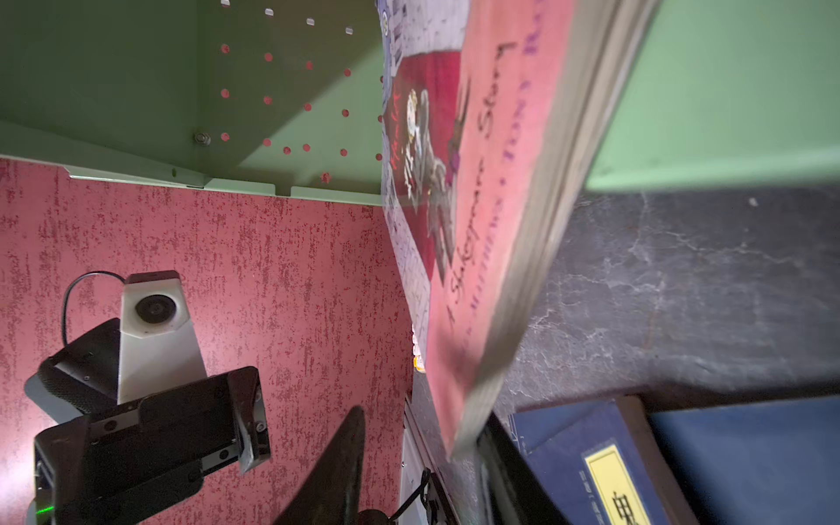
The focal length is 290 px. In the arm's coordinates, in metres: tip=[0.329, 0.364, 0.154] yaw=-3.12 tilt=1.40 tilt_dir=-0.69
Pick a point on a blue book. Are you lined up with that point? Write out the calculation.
Blue book: pixel (754, 458)
Spot straight below the gripper: (711, 408)
Offset right in the picture: about 0.010 m
Offset up in the picture: about -0.014 m
Picture right, in the arm's axes = (cos(yaw), sin(yaw)) = (cos(-3.12), sin(-3.12)) = (-1.000, -0.022)
Picture up, in the arm's axes = (-sin(yaw), cos(yaw)) = (0.022, -1.000)
Move = offset right * picture right + offset up * picture up = 0.010 * (-1.000, -0.022) + (-0.014) * (0.022, -1.000) = (-0.010, 0.014) m
Goal = tip + move = (0.329, 0.364) + (-0.010, 0.014) = (0.319, 0.378) m
Distance to move = sqrt((-0.010)^2 + 0.014^2) = 0.017 m
Lined up (within 0.02 m)? 0.017 < 0.02, so yes
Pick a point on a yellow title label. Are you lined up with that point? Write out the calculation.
Yellow title label: pixel (614, 484)
Spot straight below the gripper: (711, 408)
Offset right in the picture: about -0.039 m
Offset up in the picture: about -0.040 m
Picture right, in the arm's axes = (cos(yaw), sin(yaw)) = (cos(-3.12), sin(-3.12)) = (-1.000, -0.022)
Picture up, in the arm's axes = (-sin(yaw), cos(yaw)) = (0.022, -1.000)
Move = offset right * picture right + offset up * picture up = -0.039 * (-1.000, -0.022) + (-0.040) * (0.022, -1.000) = (0.038, 0.041) m
Goal = tip + move = (0.329, 0.364) + (0.038, 0.041) = (0.367, 0.405) m
Distance to move = sqrt(0.038^2 + 0.041^2) = 0.056 m
Lined up (within 0.02 m)? 0.056 >= 0.02, so no
